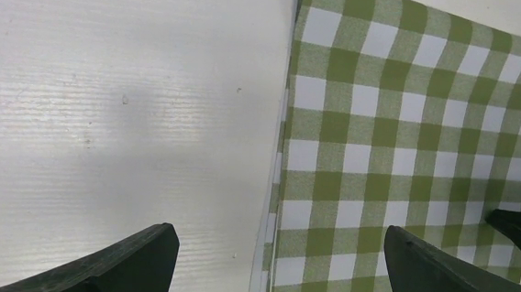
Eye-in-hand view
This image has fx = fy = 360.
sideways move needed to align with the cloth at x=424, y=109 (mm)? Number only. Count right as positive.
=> 124
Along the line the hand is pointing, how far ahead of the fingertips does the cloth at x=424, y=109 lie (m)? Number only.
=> 0.175
